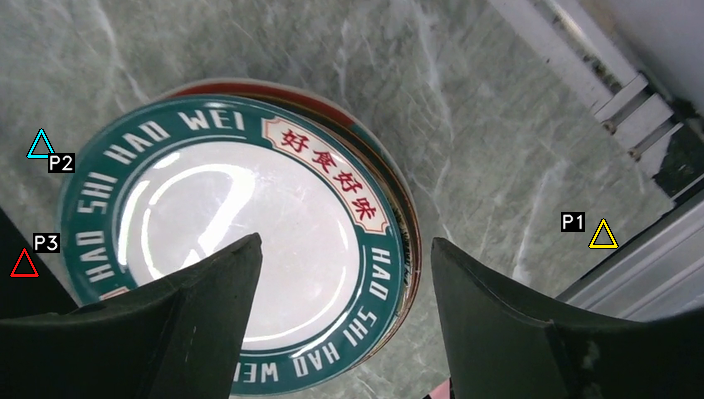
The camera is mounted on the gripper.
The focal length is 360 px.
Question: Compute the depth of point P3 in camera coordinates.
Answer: ~10 inches.

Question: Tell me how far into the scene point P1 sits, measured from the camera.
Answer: ~10 inches.

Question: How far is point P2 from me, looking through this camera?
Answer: ~10 inches.

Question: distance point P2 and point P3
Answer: ~3 inches.

